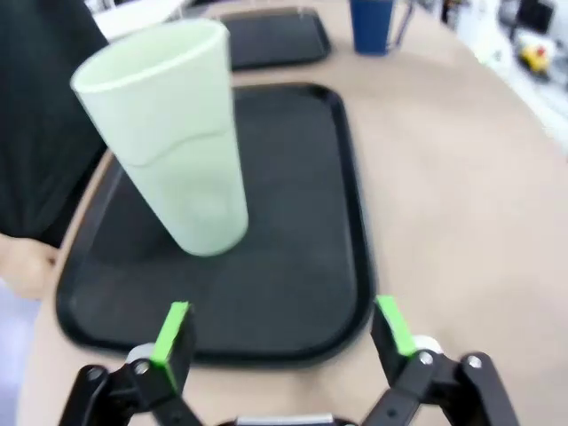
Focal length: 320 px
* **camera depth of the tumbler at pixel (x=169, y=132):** 151 mm
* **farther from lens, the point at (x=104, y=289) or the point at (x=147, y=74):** the point at (x=104, y=289)
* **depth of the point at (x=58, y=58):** 298 mm
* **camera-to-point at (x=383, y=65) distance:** 437 mm
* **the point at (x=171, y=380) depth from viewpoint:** 90 mm
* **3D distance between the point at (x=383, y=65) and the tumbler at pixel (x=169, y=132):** 403 mm
